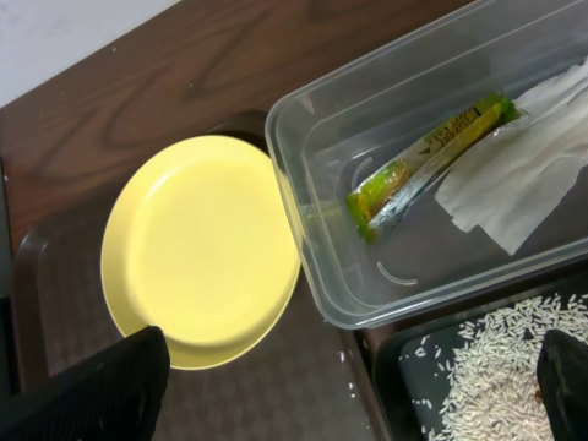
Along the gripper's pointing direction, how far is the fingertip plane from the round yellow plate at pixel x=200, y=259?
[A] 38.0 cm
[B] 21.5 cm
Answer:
[B]
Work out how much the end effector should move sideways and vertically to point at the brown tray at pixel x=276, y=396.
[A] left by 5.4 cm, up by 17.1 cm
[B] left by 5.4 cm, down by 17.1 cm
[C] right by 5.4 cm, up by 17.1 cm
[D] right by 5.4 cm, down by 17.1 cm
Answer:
[B]
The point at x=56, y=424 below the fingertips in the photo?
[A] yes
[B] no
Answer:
[A]
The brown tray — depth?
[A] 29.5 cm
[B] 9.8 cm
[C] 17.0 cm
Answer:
[A]
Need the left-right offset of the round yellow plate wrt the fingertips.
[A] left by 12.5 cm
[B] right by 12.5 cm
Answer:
[A]
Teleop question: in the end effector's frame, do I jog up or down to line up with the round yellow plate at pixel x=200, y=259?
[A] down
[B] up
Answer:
[A]
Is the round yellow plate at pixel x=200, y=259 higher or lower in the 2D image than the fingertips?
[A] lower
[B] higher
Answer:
[B]
